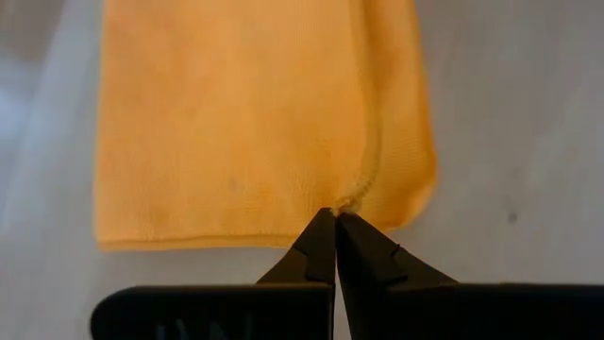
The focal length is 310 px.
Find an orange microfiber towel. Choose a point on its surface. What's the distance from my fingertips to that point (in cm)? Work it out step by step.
Where the fingertips would meet: pixel (332, 226), depth ≈ 11.0 cm
Orange microfiber towel: pixel (262, 111), depth ≈ 17.5 cm
Forward = object depth − fingertip depth = 17.5 − 11.0 = 6.5 cm
Right of the fingertips ≈ -3.4 cm
Down from the fingertips ≈ -5.4 cm
Straight-line distance = √(forward² + right² + down²) = √(6.5² + (-3.4)² + (-5.4)²) = 9.1 cm
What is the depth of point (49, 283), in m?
0.205
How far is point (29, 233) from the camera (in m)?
0.213
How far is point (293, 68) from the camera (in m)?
0.173
